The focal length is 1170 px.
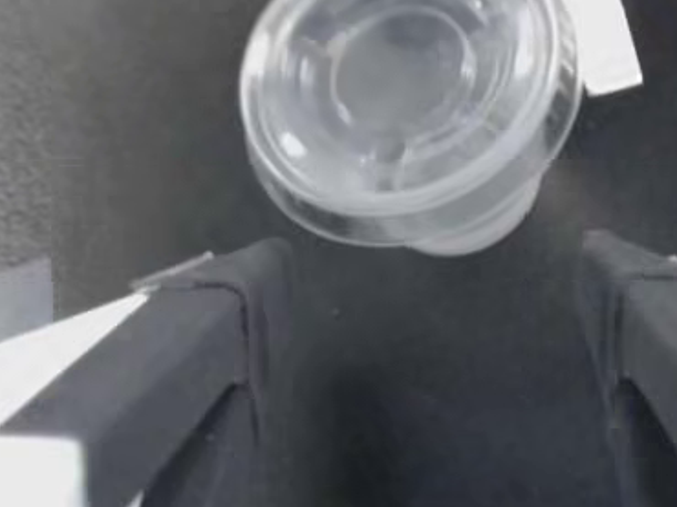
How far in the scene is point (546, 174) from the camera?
17.1 cm

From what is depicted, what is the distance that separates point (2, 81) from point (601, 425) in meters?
0.12

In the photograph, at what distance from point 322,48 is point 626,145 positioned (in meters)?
0.05

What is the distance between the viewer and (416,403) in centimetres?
16.3

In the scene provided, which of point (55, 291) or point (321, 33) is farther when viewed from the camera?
point (55, 291)

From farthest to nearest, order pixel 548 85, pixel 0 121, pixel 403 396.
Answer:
pixel 0 121 > pixel 403 396 > pixel 548 85

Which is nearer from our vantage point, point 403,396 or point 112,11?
point 403,396

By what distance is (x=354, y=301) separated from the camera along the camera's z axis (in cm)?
17.2

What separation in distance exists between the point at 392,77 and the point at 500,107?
0.050 feet

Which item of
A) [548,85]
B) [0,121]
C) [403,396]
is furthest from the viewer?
[0,121]

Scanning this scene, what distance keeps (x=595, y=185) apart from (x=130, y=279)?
2.91 inches

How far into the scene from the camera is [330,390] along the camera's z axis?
168 millimetres

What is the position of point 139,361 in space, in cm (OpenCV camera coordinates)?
(-1.4, 0.8, 8.5)

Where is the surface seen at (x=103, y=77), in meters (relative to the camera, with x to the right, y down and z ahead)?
(-0.041, -0.031, 0.206)

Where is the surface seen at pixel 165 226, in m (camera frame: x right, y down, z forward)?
(-0.028, -0.004, 0.189)

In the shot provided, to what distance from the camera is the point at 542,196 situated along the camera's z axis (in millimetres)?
170

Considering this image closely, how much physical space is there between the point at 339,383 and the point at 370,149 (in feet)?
0.13

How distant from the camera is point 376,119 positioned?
0.471 ft

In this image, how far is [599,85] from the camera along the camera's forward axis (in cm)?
17.4

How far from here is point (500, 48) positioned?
14.1 centimetres

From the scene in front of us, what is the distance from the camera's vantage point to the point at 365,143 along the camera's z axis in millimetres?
142

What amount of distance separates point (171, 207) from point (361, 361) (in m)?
0.04

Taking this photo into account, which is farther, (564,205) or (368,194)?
(564,205)
